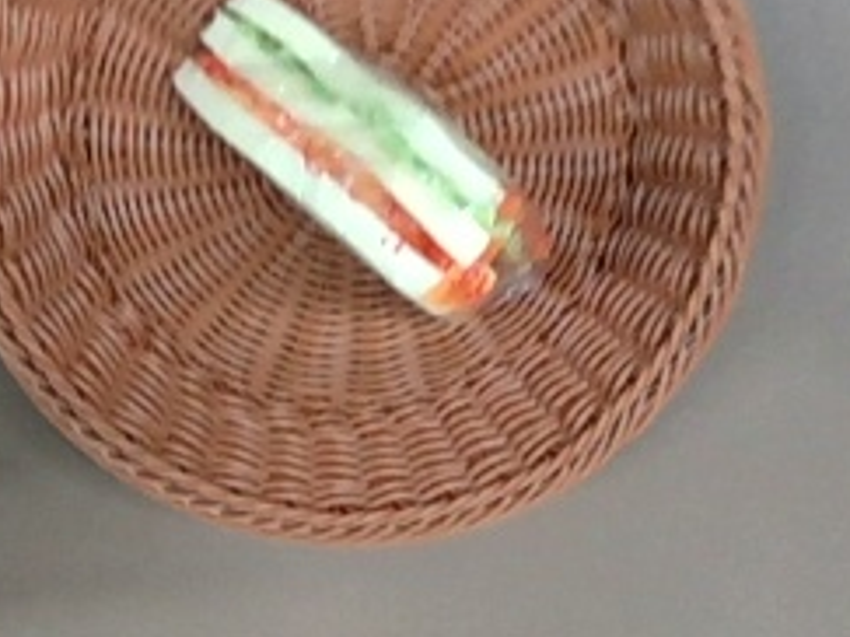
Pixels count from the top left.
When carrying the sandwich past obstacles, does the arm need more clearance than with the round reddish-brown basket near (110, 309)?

no

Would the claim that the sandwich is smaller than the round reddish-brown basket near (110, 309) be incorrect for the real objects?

no

